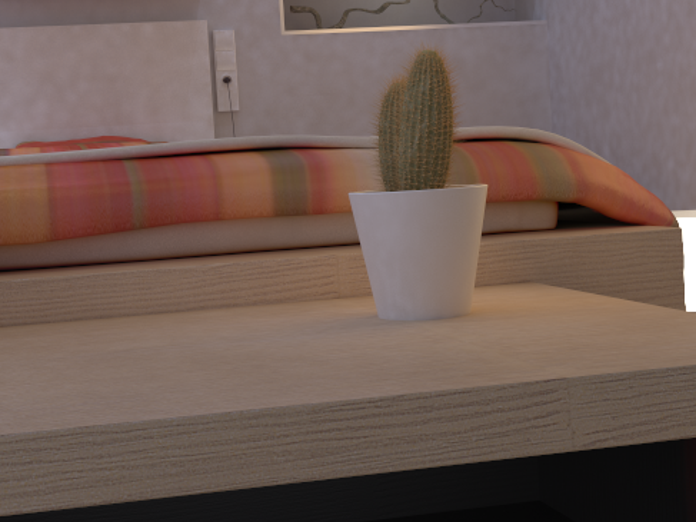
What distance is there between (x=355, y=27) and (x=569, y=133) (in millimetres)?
927

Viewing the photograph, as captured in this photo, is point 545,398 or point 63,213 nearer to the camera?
point 545,398

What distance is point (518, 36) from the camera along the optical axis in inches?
189

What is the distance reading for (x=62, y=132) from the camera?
14.0ft

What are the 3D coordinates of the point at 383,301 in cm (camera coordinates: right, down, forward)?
(4, 4, 130)

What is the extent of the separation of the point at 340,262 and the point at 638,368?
2.09ft

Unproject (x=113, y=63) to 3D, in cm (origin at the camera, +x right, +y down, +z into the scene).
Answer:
(-81, -68, 431)

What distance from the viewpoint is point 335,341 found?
3.84ft

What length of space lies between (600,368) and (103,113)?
357cm

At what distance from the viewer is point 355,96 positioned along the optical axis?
15.3ft

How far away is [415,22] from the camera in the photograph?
5.00 metres

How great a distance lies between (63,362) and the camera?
1.13 meters

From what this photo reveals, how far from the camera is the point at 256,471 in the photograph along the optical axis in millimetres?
861

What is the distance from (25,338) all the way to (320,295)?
0.38 m

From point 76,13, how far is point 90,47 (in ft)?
0.56

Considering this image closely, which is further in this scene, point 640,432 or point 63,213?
point 63,213

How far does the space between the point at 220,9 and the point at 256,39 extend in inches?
6.5

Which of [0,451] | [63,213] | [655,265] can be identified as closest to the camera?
[0,451]

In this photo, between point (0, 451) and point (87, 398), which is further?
point (87, 398)

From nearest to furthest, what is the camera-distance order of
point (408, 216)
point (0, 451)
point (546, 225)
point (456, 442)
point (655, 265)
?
point (0, 451), point (456, 442), point (408, 216), point (655, 265), point (546, 225)

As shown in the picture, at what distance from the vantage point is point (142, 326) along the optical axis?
1362mm

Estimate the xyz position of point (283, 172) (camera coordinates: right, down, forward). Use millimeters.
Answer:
(-83, -113, 1618)

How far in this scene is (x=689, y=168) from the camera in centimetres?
392
